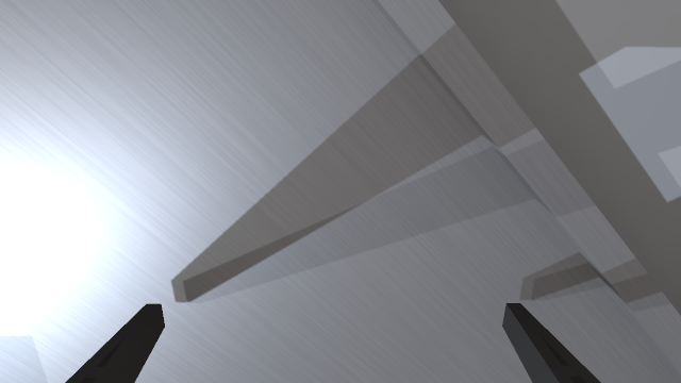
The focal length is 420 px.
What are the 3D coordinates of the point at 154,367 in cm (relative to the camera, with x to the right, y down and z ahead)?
(-5.3, 5.0, 12.0)

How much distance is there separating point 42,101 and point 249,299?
2.59 inches

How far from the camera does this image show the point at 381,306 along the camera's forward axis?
0.371 feet

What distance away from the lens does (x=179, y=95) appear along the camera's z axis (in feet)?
0.297

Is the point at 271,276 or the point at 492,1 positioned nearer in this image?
the point at 492,1

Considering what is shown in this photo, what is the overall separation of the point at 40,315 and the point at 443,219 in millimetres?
108

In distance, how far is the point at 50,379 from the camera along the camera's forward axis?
0.397ft

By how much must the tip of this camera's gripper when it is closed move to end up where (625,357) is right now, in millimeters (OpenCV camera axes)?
(83, 17, 15)

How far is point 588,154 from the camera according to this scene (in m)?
0.101

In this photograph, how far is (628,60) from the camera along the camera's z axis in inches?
3.64

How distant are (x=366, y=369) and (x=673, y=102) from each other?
0.102 metres

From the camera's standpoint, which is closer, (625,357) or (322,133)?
(322,133)

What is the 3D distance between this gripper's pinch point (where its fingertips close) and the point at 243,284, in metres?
0.025

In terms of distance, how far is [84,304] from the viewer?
0.111 meters

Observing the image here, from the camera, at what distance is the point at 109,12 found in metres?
0.084

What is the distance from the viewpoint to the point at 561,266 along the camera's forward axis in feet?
0.358

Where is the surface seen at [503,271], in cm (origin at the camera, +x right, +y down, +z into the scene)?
(4.2, 2.1, 10.9)

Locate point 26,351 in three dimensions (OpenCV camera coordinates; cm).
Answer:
(-8.7, 4.4, 11.7)

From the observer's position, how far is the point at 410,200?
10.1 cm

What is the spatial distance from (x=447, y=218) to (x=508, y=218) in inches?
0.59

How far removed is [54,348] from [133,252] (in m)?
0.041

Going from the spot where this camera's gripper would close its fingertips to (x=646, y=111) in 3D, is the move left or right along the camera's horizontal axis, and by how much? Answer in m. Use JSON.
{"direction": "right", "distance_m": 0.072}

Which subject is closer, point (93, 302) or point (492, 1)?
point (492, 1)
